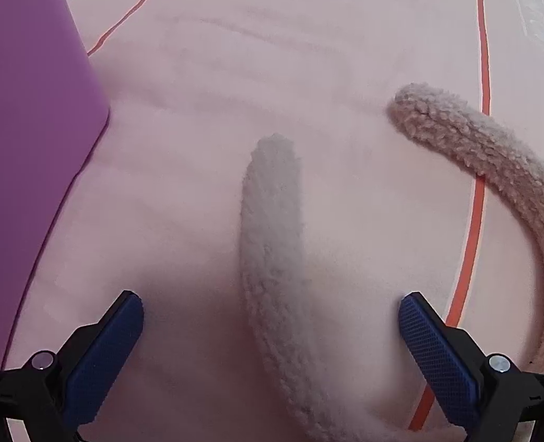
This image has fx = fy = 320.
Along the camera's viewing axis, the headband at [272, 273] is 95 millimetres out.
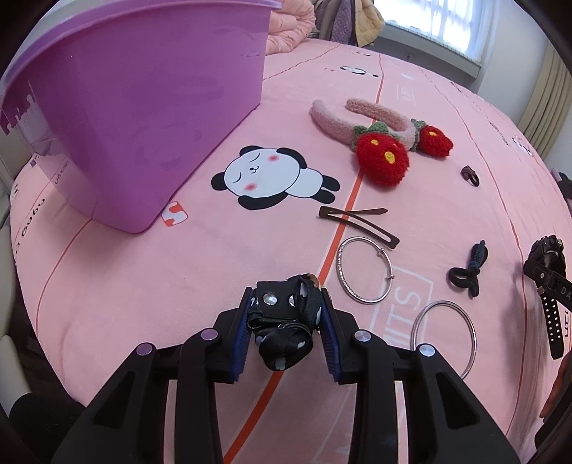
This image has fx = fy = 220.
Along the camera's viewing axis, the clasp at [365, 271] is 155 millimetres out.
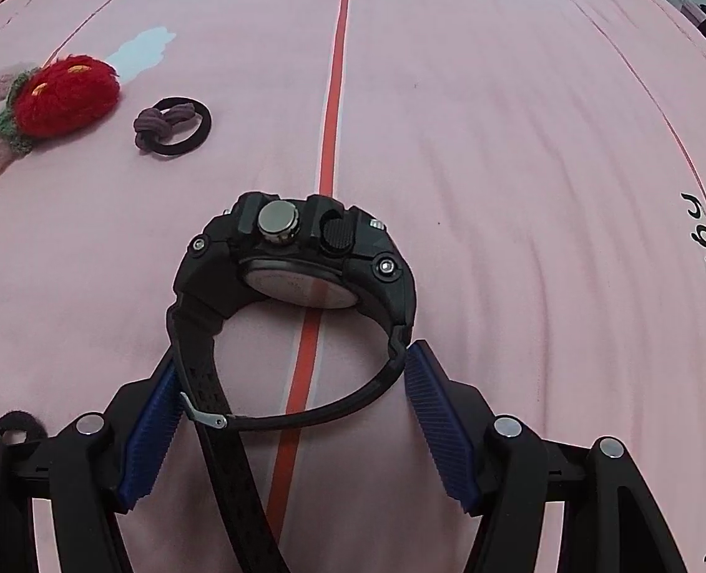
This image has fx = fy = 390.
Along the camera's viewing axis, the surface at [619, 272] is 138 millimetres out.
